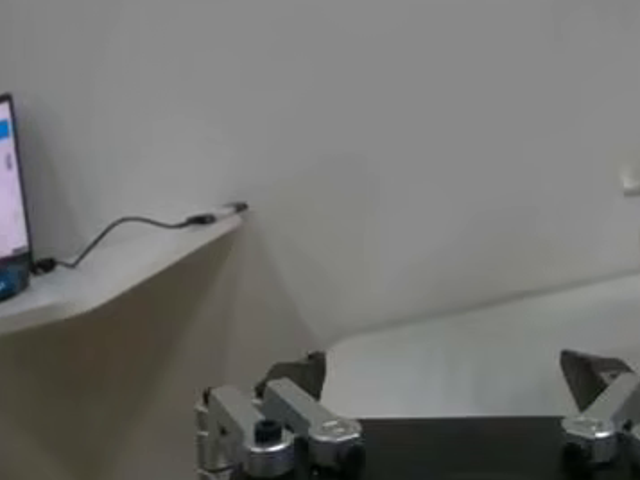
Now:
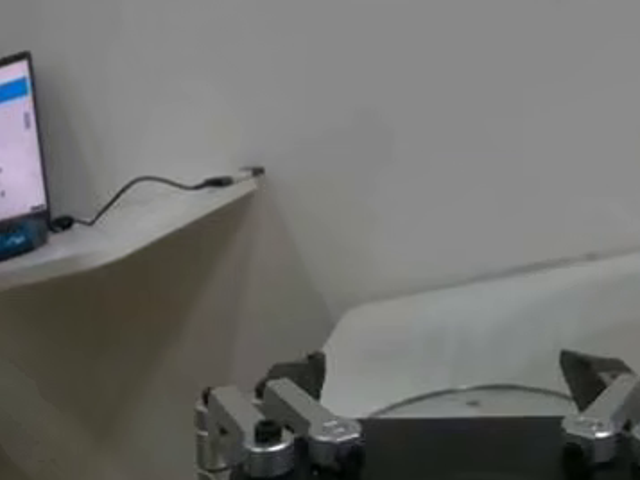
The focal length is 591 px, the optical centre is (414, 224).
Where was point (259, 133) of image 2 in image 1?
[242, 169]
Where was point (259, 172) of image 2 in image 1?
[242, 208]
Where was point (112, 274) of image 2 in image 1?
[96, 313]
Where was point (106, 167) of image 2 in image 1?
[89, 207]
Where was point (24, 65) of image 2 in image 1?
[5, 107]
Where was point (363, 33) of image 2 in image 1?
[342, 69]
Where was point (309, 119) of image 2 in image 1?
[291, 154]
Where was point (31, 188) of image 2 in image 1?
[13, 230]
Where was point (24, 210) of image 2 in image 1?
[5, 252]
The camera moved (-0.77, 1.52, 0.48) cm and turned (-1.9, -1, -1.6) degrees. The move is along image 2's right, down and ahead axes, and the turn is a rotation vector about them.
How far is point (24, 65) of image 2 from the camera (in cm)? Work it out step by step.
Same point in image 1: (5, 107)
Lens distortion: small
Corrected for the turn = (5, 107) rotated by (1.9, 1, 1.6) degrees = (21, 77)
Shift in y = 77 - 65 = 12 px
Pixels from centre = 77 - 224 = -147 px
Depth = (focal length * move down - pixels from centre * move ahead) / shift = (591 * 1.52 - (-147) * 0.48) / 12 = (898.32 - (-70.56)) / 12 = 968.88 / 12 = 80.7 cm
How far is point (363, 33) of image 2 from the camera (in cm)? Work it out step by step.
Same point in image 1: (342, 69)
Lens distortion: small
Corrected for the turn = (342, 69) rotated by (1.9, 1, 1.6) degrees = (356, 46)
Shift in y = 46 - 33 = 13 px
Pixels from centre = 46 - 224 = -178 px
Depth = (focal length * move down - pixels from centre * move ahead) / shift = (591 * 1.52 - (-178) * 0.48) / 13 = (898.32 - (-85.44)) / 13 = 983.76 / 13 = 75.7 cm
